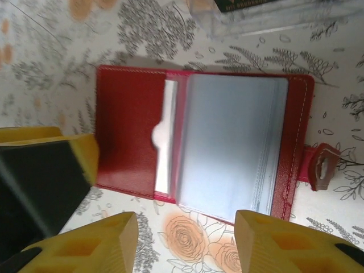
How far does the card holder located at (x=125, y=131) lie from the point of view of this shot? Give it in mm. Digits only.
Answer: 185
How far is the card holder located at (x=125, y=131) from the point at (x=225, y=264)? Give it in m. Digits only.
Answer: 0.129
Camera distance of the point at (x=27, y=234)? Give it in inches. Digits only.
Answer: 4.9
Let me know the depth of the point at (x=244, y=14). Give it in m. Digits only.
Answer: 0.144
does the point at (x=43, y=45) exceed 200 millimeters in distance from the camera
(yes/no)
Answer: yes
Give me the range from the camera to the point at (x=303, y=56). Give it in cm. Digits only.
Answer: 12.8
